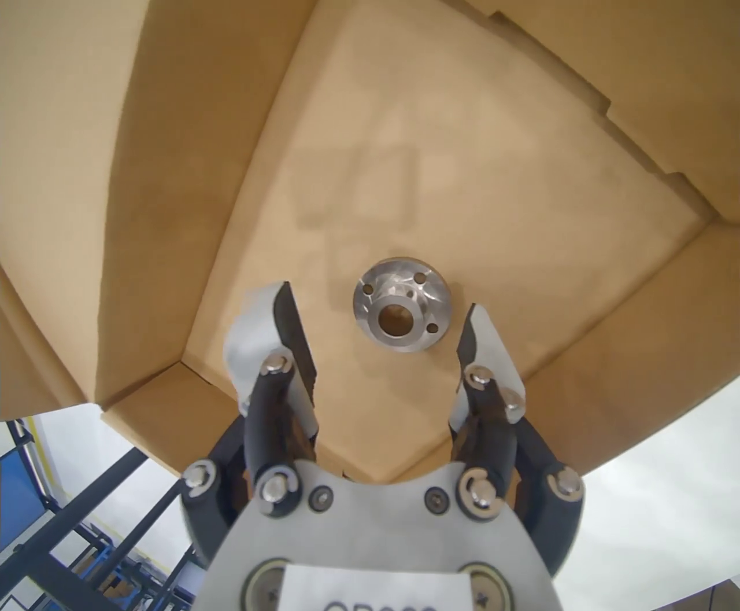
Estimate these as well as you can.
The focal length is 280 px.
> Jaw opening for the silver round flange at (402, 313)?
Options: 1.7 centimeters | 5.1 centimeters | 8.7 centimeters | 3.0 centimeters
5.1 centimeters
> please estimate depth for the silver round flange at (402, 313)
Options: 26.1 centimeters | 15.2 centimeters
15.2 centimeters
